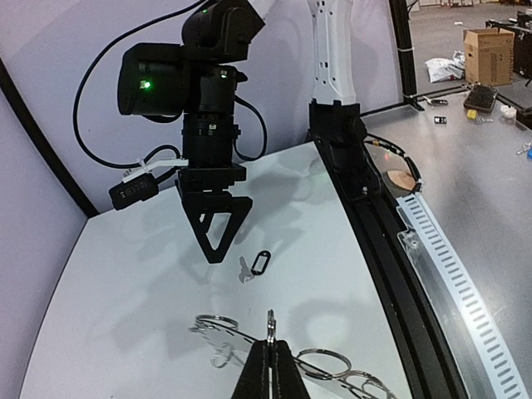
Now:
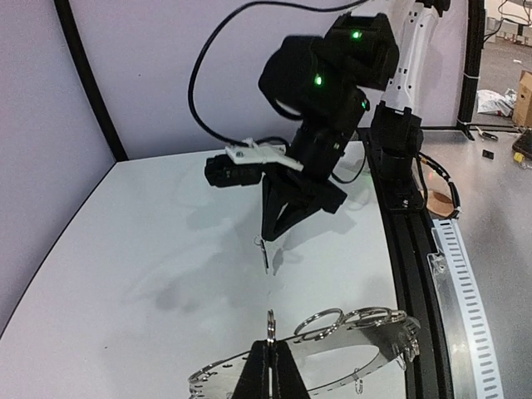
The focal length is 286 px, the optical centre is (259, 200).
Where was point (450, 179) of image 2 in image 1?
[405, 155]
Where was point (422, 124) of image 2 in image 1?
[367, 109]
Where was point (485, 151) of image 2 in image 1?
[436, 118]
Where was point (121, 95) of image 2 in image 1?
[77, 153]
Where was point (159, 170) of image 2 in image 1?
[128, 218]
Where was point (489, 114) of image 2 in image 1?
[442, 81]
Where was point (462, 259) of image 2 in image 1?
[434, 229]
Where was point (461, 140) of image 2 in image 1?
[411, 114]
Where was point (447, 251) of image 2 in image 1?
[417, 225]
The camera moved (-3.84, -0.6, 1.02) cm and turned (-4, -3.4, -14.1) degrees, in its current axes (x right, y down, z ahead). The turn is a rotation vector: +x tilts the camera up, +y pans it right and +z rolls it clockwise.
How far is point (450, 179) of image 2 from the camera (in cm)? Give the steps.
Match in image 1: (405, 155)
Lens distortion: too large to triangulate
Depth ≈ 44.7 cm
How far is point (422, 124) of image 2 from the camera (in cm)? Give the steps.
Match in image 1: (367, 109)
Lens distortion: too large to triangulate
Depth ≈ 64.6 cm
